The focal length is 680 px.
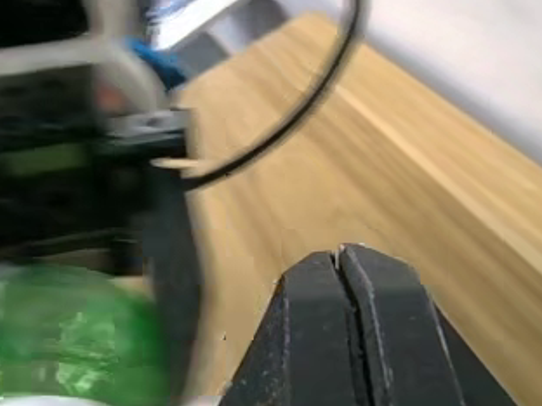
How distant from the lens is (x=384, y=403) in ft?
0.213

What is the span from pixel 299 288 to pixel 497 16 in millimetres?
357

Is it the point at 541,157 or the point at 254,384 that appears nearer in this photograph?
the point at 254,384

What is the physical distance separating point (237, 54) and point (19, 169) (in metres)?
0.553

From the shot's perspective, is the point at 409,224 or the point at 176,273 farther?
the point at 409,224

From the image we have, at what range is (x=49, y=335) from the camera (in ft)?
0.492

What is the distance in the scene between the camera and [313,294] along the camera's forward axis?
3.12 inches

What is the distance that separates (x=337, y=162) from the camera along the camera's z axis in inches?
20.09

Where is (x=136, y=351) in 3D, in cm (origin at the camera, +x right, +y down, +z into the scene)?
(-2.9, 3.2, 14.9)

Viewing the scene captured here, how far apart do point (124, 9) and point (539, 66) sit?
0.872ft

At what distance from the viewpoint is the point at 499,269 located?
14.90 inches

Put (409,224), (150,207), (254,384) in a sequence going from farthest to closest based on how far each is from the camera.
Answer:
(409,224), (150,207), (254,384)

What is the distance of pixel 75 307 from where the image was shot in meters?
0.155

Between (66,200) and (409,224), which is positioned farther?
(409,224)

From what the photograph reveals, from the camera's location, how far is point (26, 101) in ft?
0.594

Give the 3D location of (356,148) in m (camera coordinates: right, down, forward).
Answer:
(0.065, -0.041, 0.510)

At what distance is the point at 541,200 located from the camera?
401mm

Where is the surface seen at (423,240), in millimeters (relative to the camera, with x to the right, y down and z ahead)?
(94, 23, 419)

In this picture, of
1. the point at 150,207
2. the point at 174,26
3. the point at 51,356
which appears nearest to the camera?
the point at 51,356

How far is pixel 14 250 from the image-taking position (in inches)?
7.60

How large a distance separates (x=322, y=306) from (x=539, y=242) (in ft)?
1.105

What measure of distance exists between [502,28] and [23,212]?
1.010ft
